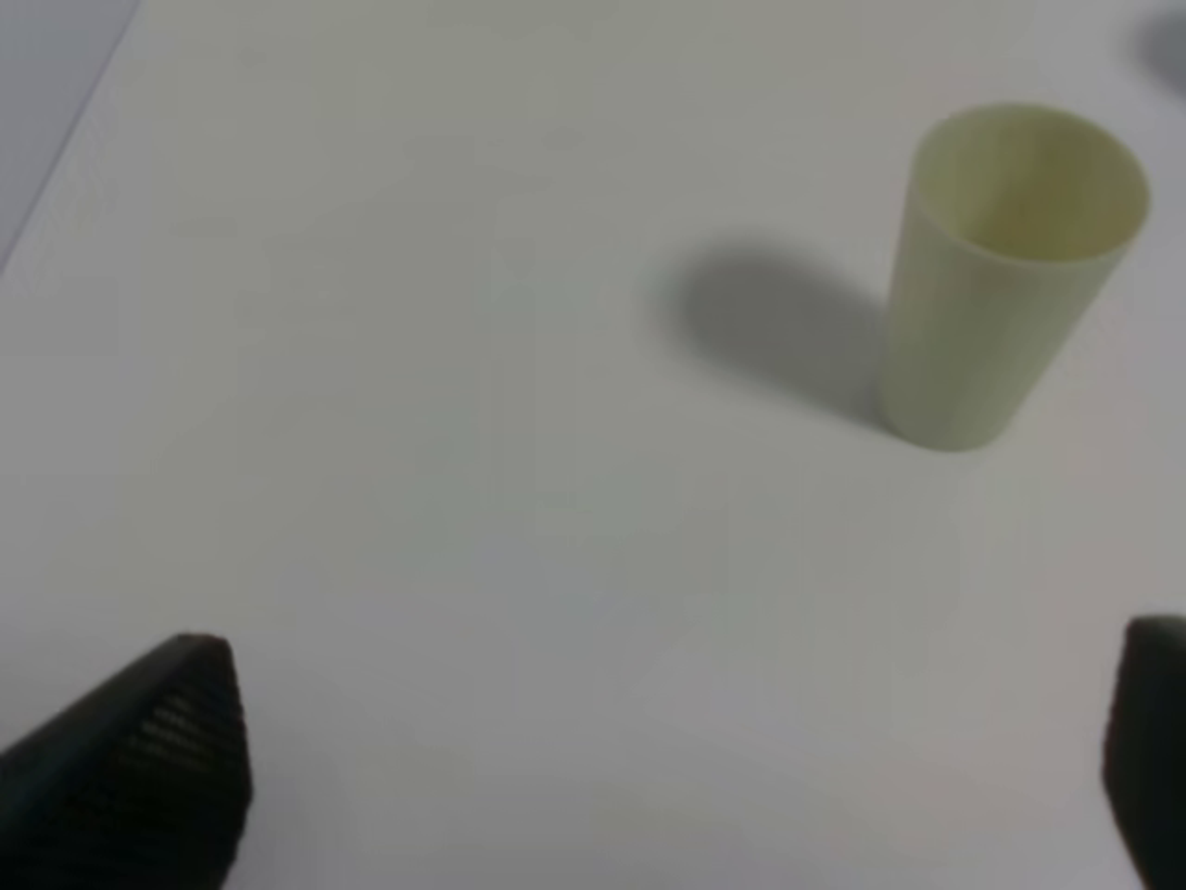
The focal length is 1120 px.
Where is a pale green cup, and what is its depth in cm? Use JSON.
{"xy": [1012, 271], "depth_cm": 29.8}
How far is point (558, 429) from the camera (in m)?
0.393
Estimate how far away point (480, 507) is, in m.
0.376
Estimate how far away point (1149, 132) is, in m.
0.472
